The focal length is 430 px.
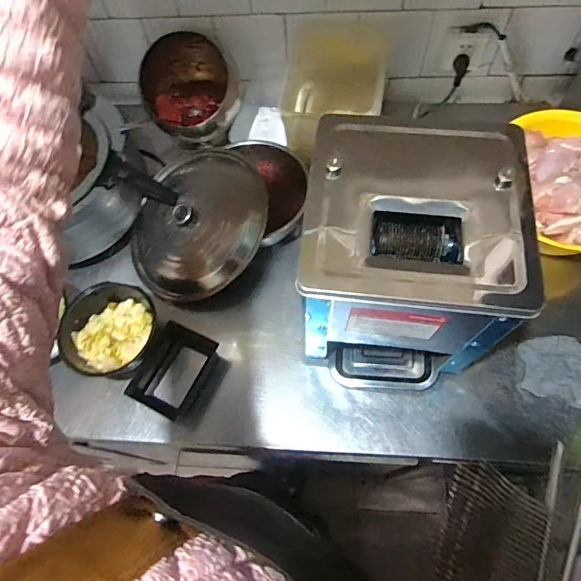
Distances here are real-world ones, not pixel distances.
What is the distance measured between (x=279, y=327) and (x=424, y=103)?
2.052 feet

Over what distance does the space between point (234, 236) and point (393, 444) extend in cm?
46.8

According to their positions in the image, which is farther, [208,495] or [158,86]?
[158,86]

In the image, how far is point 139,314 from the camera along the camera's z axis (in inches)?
30.72

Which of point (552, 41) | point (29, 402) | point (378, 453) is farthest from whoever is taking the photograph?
point (552, 41)

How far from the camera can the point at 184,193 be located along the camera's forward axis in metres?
0.848

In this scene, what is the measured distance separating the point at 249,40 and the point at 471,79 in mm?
517

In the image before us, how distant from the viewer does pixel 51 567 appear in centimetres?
18.3

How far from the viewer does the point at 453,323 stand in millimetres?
640

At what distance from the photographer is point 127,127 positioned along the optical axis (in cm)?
81.1

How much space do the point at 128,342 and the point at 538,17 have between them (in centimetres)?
104.2

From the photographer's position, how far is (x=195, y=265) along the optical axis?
852mm

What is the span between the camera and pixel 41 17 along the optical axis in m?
0.238

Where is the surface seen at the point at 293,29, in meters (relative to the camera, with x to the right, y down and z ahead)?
(0.006, -0.555, 0.907)

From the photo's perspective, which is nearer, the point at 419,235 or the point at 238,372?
the point at 419,235

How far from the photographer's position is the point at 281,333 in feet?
2.667

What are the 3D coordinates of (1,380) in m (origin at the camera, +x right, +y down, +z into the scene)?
(-0.152, 0.047, 0.224)

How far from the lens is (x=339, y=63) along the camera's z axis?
0.947m

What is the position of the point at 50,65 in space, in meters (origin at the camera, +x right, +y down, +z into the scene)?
(-0.143, -0.134, 0.254)

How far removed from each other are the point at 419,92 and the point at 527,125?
0.250 m

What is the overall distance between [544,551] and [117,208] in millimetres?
804

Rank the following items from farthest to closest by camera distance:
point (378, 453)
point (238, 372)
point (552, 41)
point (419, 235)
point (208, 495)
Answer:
point (552, 41) > point (238, 372) > point (378, 453) > point (419, 235) > point (208, 495)

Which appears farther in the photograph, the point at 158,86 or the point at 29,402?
the point at 158,86
